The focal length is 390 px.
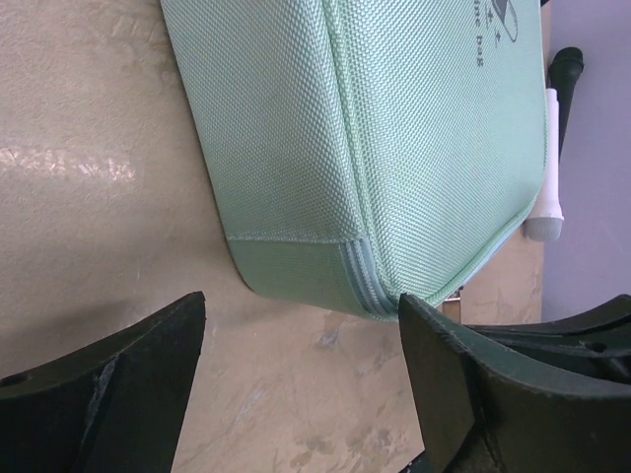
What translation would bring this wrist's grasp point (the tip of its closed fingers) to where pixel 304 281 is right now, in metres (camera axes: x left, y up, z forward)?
(0.000, 0.006, 0.019)

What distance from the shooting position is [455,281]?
18.3 cm

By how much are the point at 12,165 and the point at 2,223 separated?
0.068 ft

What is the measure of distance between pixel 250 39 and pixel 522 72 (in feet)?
0.559

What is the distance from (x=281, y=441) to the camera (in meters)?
0.232

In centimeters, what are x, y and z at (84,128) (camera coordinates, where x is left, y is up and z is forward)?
(9.4, 4.4, 15.0)

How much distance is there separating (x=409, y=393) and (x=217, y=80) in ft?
0.988

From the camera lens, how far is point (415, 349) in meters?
0.124

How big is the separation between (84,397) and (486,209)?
19.4cm

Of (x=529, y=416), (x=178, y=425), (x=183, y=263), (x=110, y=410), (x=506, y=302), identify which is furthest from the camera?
(x=506, y=302)

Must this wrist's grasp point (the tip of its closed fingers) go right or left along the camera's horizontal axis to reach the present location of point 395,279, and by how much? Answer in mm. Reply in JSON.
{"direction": "right", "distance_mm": 37}

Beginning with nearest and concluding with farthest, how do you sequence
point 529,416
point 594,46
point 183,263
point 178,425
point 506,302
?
1. point 529,416
2. point 178,425
3. point 183,263
4. point 506,302
5. point 594,46

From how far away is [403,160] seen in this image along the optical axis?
14.5 centimetres

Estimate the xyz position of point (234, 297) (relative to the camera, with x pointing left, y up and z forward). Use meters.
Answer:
(0.046, -0.030, 0.204)

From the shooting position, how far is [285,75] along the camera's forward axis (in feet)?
0.423

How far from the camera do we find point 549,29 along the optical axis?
2.107 feet

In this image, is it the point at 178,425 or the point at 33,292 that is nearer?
the point at 178,425

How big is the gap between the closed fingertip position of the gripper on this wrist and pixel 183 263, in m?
0.068

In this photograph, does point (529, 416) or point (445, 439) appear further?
point (445, 439)

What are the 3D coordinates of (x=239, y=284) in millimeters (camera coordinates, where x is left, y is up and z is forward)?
(44, -24, 205)

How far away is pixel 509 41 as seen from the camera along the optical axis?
0.672ft

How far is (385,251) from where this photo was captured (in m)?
0.145

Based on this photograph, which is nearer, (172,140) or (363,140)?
(363,140)

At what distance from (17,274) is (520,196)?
0.260m

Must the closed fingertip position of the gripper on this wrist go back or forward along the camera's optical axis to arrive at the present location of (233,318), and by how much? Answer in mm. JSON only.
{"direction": "forward", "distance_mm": 55}

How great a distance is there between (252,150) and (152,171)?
0.168ft

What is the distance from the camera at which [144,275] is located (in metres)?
0.169
